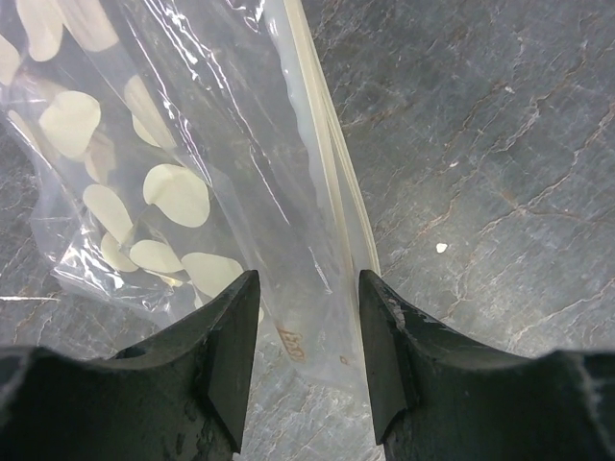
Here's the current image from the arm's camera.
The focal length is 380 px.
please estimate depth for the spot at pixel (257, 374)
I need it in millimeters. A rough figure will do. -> roughly 260 mm
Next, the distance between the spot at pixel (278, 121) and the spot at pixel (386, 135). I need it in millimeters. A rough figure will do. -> roughly 73 mm
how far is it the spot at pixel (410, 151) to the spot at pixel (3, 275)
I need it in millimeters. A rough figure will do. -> roughly 307 mm
